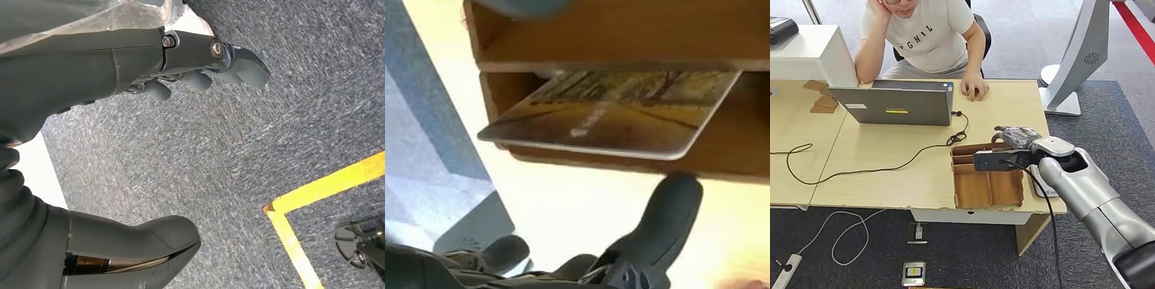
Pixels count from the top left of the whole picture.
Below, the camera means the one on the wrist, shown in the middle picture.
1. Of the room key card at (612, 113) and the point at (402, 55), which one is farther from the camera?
The point at (402, 55)
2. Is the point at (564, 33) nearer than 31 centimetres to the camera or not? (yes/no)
Yes
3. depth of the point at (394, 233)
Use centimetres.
322.8 centimetres
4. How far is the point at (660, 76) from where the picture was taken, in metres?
0.137 metres
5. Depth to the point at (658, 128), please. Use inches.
4.2 inches
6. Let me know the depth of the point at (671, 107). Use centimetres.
11.6 centimetres
